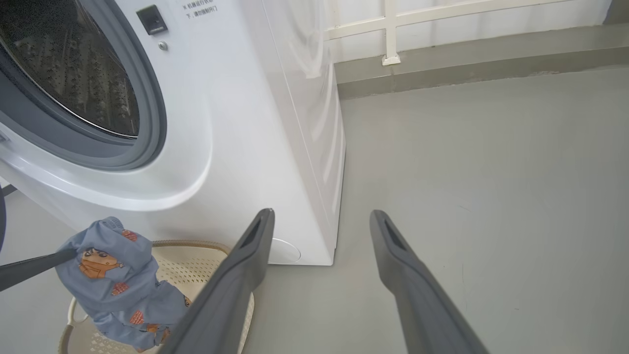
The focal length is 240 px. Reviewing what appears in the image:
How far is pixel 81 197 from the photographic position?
0.40 meters

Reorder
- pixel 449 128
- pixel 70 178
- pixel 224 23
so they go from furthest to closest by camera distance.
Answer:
1. pixel 449 128
2. pixel 70 178
3. pixel 224 23

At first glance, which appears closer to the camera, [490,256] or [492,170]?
[490,256]

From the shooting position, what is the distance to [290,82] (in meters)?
0.27

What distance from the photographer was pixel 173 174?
34.4 centimetres

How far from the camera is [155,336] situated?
0.34m

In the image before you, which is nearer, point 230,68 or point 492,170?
point 230,68

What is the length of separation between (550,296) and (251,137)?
468 mm

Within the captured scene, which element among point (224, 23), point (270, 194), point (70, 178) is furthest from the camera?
point (70, 178)

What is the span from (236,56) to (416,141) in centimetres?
57.6

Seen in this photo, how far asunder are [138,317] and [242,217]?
0.620 feet

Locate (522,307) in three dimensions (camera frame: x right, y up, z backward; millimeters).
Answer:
(299, -187, -331)

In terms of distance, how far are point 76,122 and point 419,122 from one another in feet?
2.61

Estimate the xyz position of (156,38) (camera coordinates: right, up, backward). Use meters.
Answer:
(-0.147, 0.129, -0.215)

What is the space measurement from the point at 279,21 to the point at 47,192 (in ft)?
1.66

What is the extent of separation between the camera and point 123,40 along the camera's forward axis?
0.716ft

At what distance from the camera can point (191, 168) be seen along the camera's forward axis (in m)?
0.33

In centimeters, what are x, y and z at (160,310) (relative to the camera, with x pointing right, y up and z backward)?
(-22.2, -19.3, -33.6)

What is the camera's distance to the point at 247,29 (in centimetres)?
18.8

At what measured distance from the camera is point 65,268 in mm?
266

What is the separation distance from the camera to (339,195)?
0.54 metres

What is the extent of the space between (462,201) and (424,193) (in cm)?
7.3

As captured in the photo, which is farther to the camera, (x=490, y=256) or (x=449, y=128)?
(x=449, y=128)
